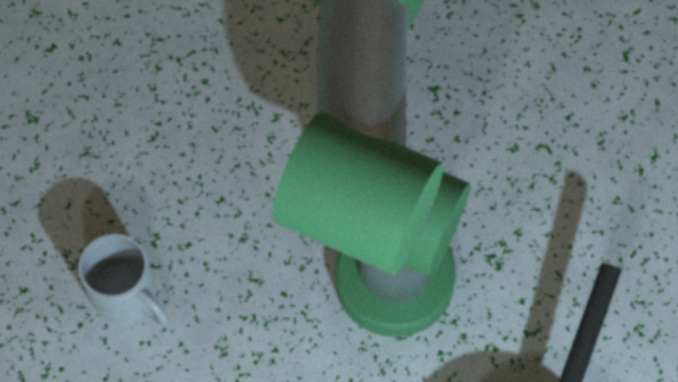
The picture puts the mug seen at (118, 276) at a depth of 5.5 feet.
The scene depth at the surface at (386, 189) is 3.9 feet.
The distance between the lens and the surface at (43, 86) is 5.8 feet.
